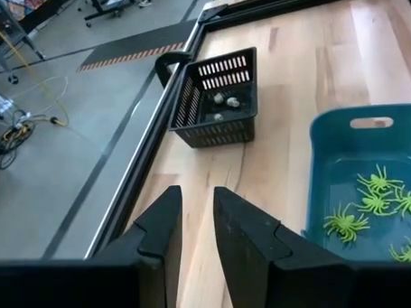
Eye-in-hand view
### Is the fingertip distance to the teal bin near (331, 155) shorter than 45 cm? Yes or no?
yes

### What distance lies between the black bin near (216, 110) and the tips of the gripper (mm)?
346 mm

